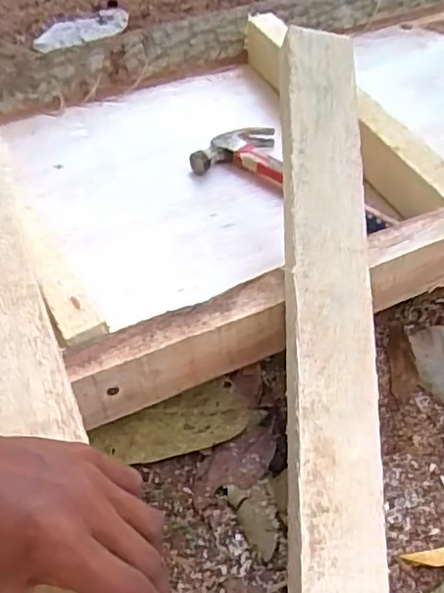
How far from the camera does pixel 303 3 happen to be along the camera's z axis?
889 millimetres

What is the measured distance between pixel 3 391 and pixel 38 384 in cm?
2.2

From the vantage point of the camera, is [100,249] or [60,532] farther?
[100,249]

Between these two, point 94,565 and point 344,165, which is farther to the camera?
point 344,165

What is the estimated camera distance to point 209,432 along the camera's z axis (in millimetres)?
518

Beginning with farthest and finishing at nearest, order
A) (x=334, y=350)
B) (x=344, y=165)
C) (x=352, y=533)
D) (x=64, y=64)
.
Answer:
(x=64, y=64), (x=344, y=165), (x=334, y=350), (x=352, y=533)

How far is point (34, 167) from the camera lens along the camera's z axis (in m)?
0.716

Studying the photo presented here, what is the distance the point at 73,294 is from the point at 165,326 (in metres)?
0.084

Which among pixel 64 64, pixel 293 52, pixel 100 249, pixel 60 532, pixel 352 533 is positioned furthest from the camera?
pixel 64 64

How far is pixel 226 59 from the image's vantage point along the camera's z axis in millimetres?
857

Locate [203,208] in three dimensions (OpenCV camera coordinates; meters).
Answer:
(-0.019, -0.091, 0.661)

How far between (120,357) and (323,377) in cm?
14.9

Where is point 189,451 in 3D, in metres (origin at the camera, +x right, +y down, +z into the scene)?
(-0.027, 0.129, 0.507)

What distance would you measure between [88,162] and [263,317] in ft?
1.077

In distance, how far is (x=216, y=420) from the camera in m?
0.530

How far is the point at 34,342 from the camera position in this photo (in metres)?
0.421

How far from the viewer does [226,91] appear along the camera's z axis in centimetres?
83.2

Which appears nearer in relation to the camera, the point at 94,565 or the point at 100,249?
the point at 94,565

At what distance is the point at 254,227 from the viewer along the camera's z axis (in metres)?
0.641

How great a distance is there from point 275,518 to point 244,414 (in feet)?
0.335

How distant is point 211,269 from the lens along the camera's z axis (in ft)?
2.004

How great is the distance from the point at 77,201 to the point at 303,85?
0.887 feet

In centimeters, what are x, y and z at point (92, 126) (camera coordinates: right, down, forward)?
(-15.1, -19.8, 75.5)
